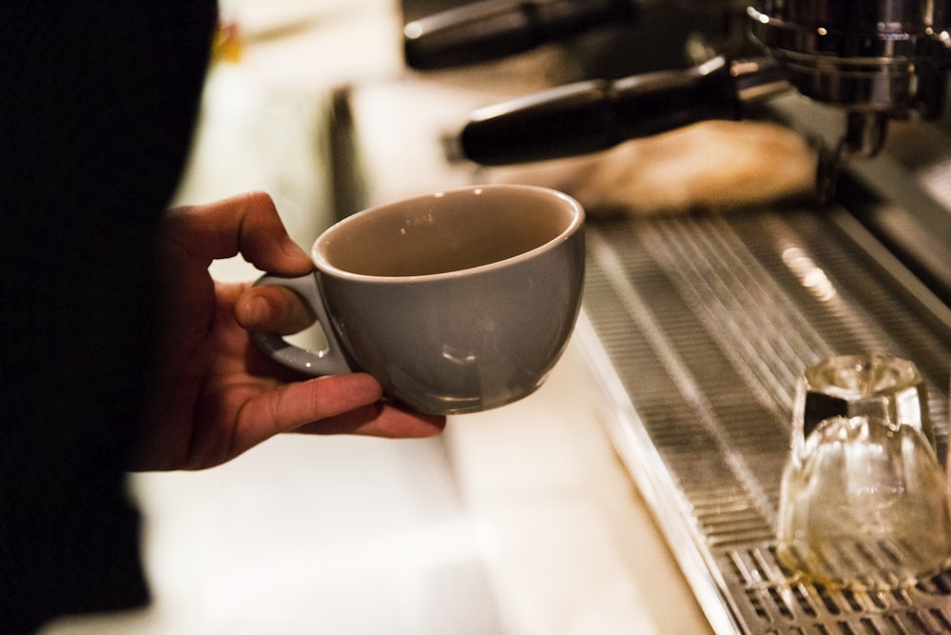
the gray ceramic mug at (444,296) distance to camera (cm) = 49.8
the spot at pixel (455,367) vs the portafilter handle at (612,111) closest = spot at pixel (455,367)
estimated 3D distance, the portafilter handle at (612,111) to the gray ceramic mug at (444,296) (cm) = 19.0
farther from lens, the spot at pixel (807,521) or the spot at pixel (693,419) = spot at pixel (693,419)
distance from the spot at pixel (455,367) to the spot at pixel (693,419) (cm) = 18.0
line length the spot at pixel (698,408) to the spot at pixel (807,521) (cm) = 11.7
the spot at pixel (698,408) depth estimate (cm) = 67.3
